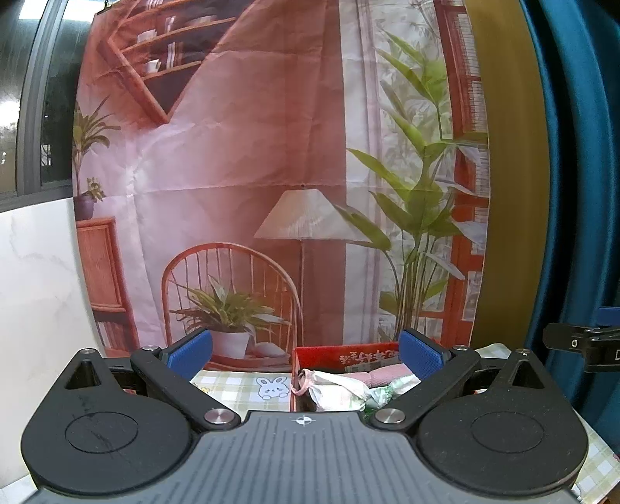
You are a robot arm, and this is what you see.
**Question:** As seen in the photo, which lies farther from the camera: the spot at pixel <102, 335> or the spot at pixel <221, 183>?
**Answer:** The spot at pixel <102, 335> is farther.

**Question:** Distance from camera: which is greater, the point at pixel <384, 376> or the checked tablecloth at pixel <240, 388>?
**Answer:** Farther: the checked tablecloth

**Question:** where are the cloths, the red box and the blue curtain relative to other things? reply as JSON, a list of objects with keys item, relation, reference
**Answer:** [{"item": "cloths", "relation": "in", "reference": "red box"}, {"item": "red box", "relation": "on", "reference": "checked tablecloth"}, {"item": "blue curtain", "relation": "right of", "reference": "printed backdrop"}]

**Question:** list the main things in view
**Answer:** red box, cloths, checked tablecloth, printed backdrop, blue curtain, window, gripper

**Question:** closer to camera: the spot at pixel <475, 335> or the spot at pixel <228, 89>?
**Answer:** The spot at pixel <228, 89>.

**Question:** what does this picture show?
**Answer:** A gripper with blue pads faces a table with a checked cover and a red box of cloths, in front of a printed room-scene backdrop with a blue curtain to the right.

**Question:** I'm trying to tell which is farther from the camera, the red box at pixel <345, 351> or the spot at pixel <203, 143>.
**Answer:** The spot at pixel <203, 143>, I'd say.

